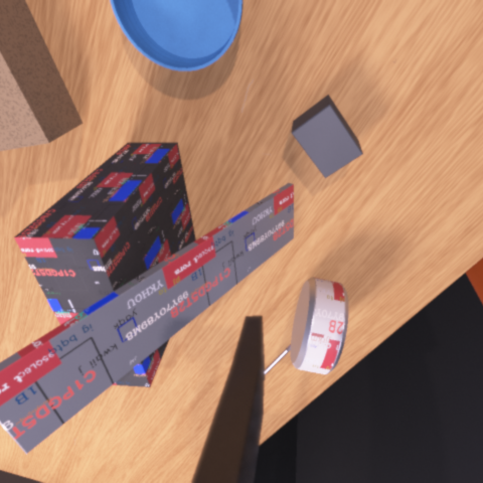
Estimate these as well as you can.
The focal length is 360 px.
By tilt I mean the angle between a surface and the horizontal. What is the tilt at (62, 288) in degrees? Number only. 0
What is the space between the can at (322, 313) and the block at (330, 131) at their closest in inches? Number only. 3.9
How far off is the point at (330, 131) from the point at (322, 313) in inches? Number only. 5.7
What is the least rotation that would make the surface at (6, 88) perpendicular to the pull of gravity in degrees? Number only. 0
